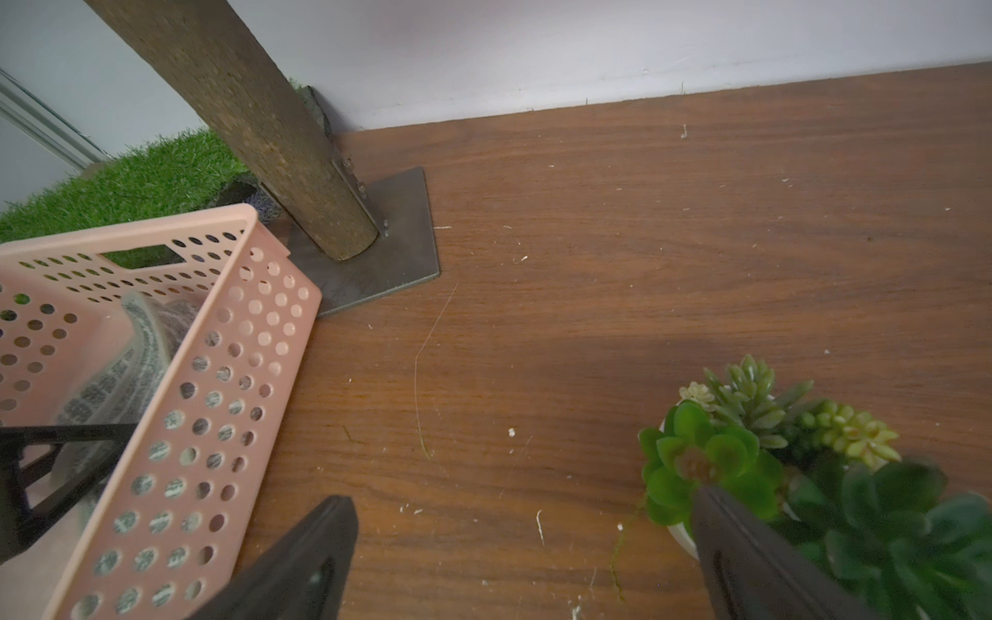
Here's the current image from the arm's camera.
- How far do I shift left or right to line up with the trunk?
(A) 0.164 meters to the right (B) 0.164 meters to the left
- B
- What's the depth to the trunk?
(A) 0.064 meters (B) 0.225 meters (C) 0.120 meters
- B
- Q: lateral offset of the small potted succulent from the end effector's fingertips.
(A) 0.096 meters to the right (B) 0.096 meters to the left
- A
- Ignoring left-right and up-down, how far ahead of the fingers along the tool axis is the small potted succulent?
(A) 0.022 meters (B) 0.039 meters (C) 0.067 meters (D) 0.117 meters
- B
